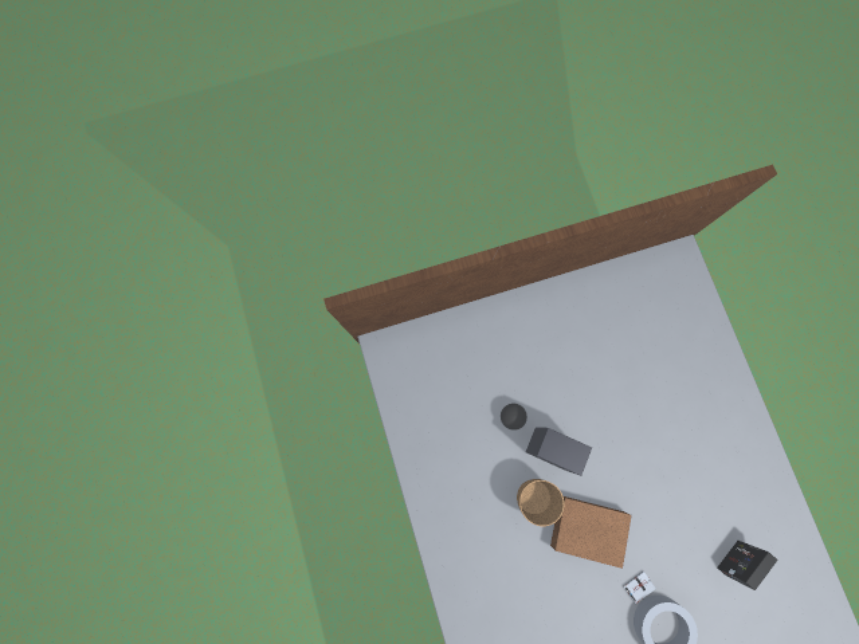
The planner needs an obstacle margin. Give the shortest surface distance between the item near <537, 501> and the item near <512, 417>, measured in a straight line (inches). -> 4.1
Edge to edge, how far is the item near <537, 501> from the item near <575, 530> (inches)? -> 0.5
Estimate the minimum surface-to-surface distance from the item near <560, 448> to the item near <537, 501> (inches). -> 1.4
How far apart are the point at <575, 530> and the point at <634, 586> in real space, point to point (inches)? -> 6.9
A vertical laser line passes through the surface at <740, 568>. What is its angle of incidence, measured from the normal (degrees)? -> 90
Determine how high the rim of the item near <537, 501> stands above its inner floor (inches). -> 3.5
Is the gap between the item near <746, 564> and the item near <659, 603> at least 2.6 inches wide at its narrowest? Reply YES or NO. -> YES
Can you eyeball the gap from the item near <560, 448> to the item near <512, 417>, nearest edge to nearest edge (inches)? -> 1.1
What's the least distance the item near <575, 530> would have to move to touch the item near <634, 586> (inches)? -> 1.7
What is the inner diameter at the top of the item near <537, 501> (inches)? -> 3.3
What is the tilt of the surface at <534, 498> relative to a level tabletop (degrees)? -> 0
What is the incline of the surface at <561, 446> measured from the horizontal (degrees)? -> 0
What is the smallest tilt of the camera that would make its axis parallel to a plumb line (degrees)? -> 11
